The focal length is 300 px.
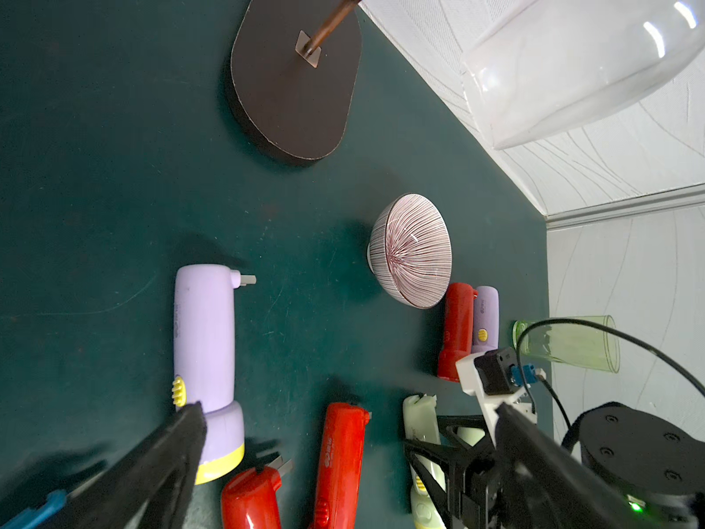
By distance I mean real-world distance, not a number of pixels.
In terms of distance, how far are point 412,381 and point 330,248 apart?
186mm

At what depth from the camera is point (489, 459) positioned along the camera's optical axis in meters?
0.271

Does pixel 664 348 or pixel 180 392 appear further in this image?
pixel 664 348

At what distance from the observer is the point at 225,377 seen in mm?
193

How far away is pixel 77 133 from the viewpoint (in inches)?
7.11

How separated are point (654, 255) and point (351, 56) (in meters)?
0.741

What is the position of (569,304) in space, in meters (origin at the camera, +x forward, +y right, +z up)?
(0.712, 0.518, -0.088)

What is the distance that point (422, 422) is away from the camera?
0.325 meters

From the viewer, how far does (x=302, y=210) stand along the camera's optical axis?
0.930 ft

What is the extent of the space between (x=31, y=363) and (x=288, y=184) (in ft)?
0.663

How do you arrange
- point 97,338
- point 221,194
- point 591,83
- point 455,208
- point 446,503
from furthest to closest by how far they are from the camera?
point 455,208
point 446,503
point 221,194
point 97,338
point 591,83

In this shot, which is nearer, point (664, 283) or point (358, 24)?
point (358, 24)

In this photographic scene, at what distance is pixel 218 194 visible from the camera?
233 mm

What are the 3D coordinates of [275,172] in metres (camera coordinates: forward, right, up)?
(0.267, -0.070, 0.079)

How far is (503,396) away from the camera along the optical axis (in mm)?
252

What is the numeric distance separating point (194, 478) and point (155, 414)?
137 mm

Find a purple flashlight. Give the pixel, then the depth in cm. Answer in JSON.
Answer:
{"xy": [204, 339], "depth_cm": 18.7}

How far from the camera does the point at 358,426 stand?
26.2 cm
